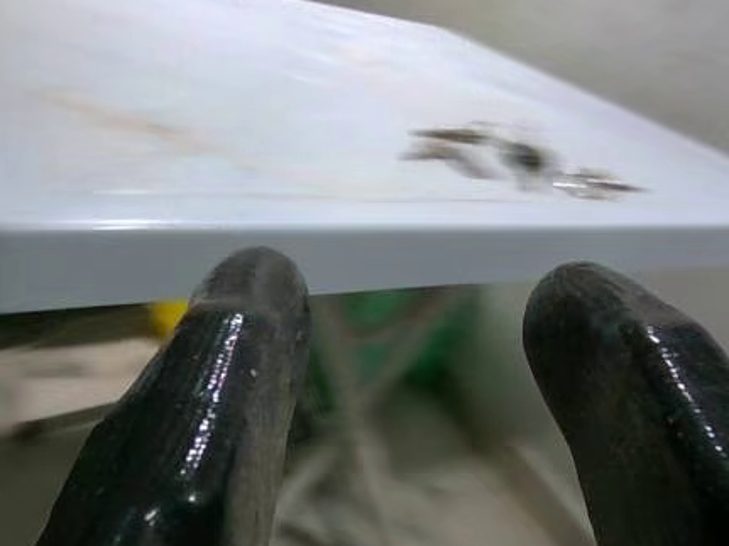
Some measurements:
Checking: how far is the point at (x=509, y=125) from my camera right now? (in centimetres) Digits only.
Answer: 59.4
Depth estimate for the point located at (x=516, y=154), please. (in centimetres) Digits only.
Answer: 51.6
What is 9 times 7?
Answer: 63
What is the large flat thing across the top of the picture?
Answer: a white tabletop
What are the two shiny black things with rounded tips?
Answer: gripper fingers
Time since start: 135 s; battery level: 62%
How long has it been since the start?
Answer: It has been 135 seconds since the start.
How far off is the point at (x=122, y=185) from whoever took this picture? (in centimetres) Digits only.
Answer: 30.5
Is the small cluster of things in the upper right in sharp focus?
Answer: No, it is smeared by motion blur.
